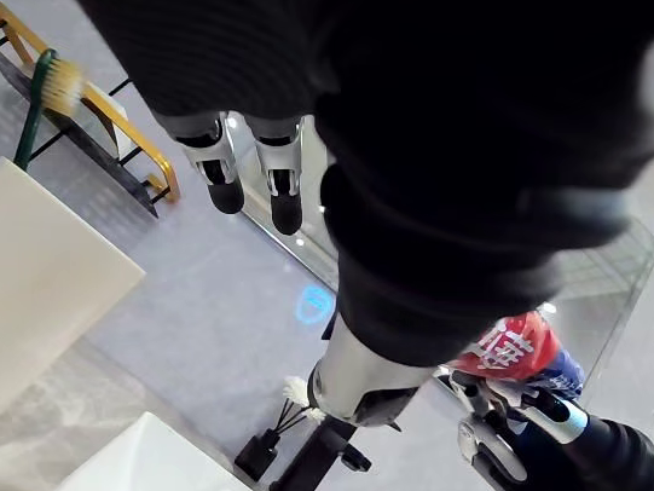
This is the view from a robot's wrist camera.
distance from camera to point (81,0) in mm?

70

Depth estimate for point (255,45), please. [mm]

69

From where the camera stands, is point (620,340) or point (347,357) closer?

point (347,357)

